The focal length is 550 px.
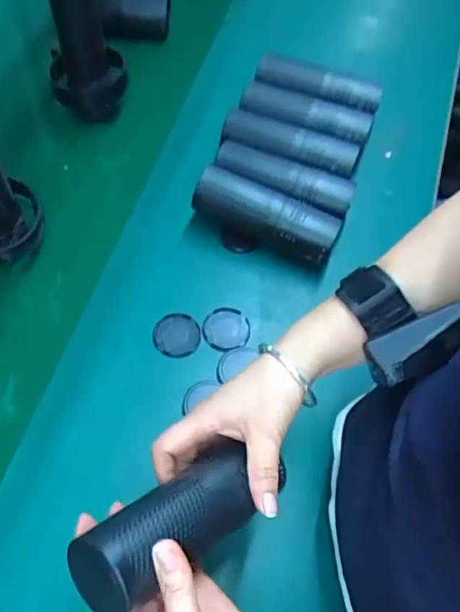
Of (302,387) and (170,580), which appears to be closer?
(170,580)

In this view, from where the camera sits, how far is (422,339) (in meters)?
0.362

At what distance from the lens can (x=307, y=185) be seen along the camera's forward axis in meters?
0.646

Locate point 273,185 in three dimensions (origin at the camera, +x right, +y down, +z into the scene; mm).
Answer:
(48, -133, 636)

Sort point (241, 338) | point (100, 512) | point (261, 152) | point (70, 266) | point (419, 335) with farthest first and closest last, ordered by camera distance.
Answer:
1. point (70, 266)
2. point (261, 152)
3. point (241, 338)
4. point (100, 512)
5. point (419, 335)

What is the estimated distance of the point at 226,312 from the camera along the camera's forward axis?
0.599 metres

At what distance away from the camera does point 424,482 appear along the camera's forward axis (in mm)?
293

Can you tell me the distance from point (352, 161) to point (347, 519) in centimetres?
43.4

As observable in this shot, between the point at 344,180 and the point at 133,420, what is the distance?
0.364 metres

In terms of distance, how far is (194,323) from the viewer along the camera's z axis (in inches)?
23.26

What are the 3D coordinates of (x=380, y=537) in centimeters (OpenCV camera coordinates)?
(9.6, 14.7, 34.1)

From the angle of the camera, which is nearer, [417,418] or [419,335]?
[417,418]

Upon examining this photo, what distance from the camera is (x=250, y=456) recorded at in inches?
14.59

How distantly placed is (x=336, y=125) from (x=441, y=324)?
0.411 m

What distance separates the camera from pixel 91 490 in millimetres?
501

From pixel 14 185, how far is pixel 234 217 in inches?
9.71

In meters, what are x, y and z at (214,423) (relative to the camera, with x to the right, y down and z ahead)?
(-0.011, 0.084, 0.383)

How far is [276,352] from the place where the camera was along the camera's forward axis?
39.6 cm

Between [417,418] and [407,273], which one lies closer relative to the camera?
[417,418]

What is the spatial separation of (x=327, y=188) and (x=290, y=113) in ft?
0.396

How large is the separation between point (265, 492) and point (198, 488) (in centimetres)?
4.6

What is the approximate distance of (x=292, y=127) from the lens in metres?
0.691

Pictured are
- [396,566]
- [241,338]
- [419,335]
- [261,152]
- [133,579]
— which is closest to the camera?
[133,579]
